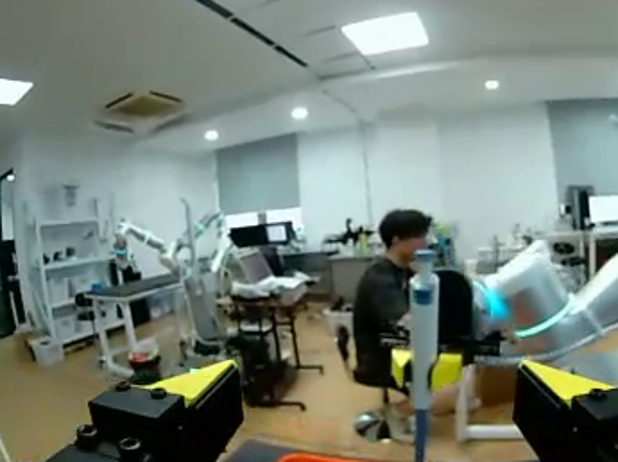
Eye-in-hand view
Straight-line distance, the surface at (307, 407) to the surface at (257, 376): 0.47 metres.
A straight line from the surface at (541, 203) to the surface at (538, 299) would be 4.84 metres long.
The surface at (307, 407) and the surface at (448, 85) differ in depth, and the closer of them is the surface at (307, 407).
Relative to the camera, the surface at (538, 299) sits at a depth of 0.46 metres.
